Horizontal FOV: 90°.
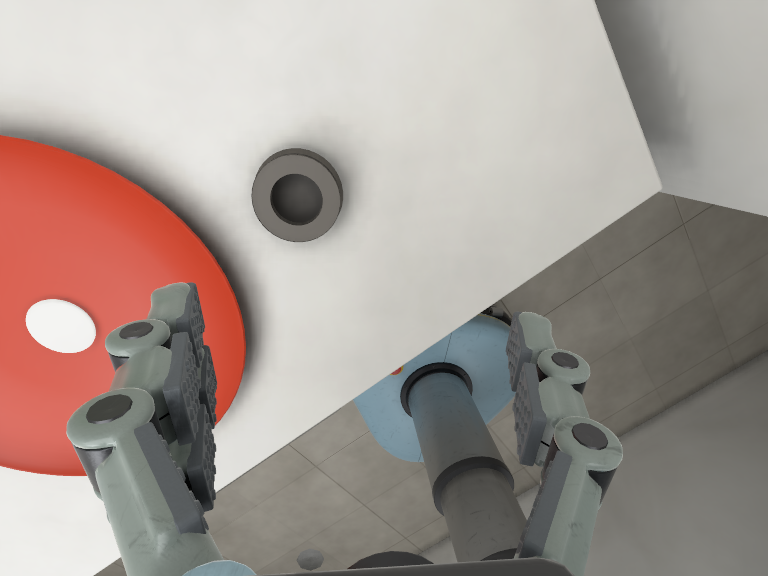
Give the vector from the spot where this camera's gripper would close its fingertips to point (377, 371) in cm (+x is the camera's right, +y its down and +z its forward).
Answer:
(0.1, 7.4, 27.5)

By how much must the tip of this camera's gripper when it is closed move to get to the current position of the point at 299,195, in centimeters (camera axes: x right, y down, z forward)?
(-6.5, -9.7, 18.4)

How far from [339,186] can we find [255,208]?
70 mm

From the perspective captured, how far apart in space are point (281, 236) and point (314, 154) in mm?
72

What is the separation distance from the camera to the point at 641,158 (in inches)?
14.11

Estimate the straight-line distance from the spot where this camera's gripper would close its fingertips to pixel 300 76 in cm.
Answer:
24.5

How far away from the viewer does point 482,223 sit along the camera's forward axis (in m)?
0.365

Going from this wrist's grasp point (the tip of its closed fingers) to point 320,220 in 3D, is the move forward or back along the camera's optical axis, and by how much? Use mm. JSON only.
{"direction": "forward", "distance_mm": 172}

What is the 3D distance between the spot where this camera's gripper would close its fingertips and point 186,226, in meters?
0.231

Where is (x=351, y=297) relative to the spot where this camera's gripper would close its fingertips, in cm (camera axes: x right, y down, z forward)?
(-2.4, -0.8, 23.5)

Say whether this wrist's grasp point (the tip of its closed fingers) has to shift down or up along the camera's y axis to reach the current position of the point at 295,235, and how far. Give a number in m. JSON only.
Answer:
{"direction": "up", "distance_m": 0.061}

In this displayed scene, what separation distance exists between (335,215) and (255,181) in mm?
67

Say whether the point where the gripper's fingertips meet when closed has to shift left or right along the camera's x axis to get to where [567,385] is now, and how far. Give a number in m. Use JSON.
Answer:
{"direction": "right", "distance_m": 0.061}

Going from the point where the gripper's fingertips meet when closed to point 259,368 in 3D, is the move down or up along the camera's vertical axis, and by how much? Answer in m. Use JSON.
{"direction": "down", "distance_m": 0.066}

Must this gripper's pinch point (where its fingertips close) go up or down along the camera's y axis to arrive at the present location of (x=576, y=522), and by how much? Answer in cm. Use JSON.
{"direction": "down", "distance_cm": 2.9}

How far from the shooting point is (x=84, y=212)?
1.018ft

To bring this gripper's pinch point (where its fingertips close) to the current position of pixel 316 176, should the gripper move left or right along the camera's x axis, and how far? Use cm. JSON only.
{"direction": "left", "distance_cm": 4.5}

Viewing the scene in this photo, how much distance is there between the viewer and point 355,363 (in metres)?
0.412

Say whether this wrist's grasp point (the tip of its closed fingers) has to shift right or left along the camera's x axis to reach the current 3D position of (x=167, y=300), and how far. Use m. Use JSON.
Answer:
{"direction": "left", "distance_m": 0.059}

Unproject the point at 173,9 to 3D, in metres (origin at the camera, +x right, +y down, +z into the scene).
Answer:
(-0.149, -0.197, 0.272)
